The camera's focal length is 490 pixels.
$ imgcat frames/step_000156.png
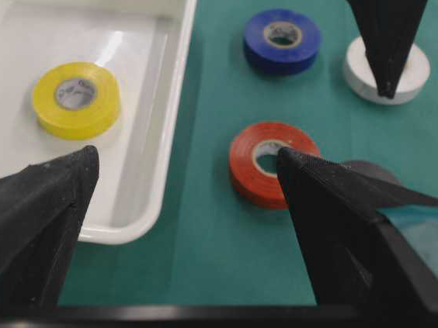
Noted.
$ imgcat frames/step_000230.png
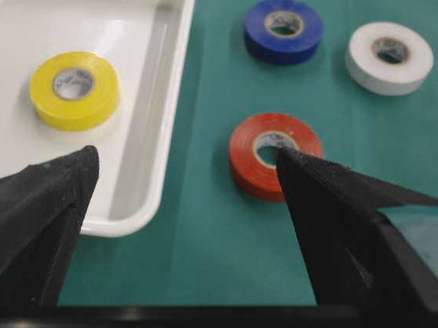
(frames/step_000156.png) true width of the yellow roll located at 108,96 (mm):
73
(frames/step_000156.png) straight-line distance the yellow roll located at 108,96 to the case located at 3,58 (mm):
132
